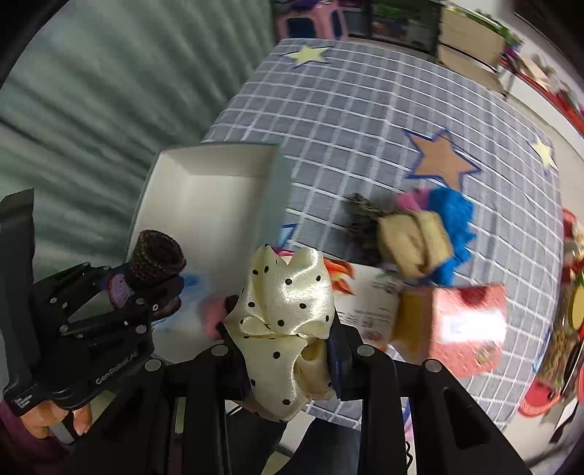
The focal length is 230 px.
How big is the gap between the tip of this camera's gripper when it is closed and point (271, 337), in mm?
39

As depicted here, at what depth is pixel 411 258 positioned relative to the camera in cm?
20.5

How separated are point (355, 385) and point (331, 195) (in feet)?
0.934

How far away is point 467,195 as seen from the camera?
278 millimetres

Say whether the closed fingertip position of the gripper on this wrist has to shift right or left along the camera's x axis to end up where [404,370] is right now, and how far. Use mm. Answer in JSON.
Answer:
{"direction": "right", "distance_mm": 42}

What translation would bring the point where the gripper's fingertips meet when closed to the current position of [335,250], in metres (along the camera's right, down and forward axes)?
(0.055, -0.034, 0.177)

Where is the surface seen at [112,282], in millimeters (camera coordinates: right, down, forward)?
(-151, 28, 140)

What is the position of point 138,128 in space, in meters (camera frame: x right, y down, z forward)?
(-0.525, -0.406, 0.538)

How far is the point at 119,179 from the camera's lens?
533 millimetres

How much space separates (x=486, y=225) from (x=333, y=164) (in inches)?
10.80

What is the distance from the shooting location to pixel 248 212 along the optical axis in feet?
1.111

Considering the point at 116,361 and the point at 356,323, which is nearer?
the point at 116,361

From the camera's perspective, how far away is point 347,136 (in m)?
0.333

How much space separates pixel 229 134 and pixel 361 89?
27.4cm

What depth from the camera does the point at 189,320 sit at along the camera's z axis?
0.325 meters

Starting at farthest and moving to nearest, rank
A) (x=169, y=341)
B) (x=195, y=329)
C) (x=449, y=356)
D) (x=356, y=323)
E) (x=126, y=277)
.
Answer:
(x=195, y=329) > (x=169, y=341) > (x=356, y=323) > (x=126, y=277) > (x=449, y=356)

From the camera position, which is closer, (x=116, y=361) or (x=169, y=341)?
(x=116, y=361)

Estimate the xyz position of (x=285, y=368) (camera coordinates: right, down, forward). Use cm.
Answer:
(-0.4, 4.8, 8.1)

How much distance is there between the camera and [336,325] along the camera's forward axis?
0.100 m

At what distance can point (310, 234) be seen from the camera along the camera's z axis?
317 millimetres

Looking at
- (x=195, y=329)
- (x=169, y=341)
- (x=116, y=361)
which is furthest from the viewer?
(x=195, y=329)

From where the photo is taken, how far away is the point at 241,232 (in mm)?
335

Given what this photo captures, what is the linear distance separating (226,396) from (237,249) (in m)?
0.275

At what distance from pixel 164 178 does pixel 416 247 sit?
370 mm

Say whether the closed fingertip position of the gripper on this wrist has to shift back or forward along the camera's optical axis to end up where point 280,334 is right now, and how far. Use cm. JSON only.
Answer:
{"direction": "back", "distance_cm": 3.8}

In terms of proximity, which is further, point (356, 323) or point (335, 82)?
point (335, 82)

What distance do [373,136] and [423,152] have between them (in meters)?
0.091
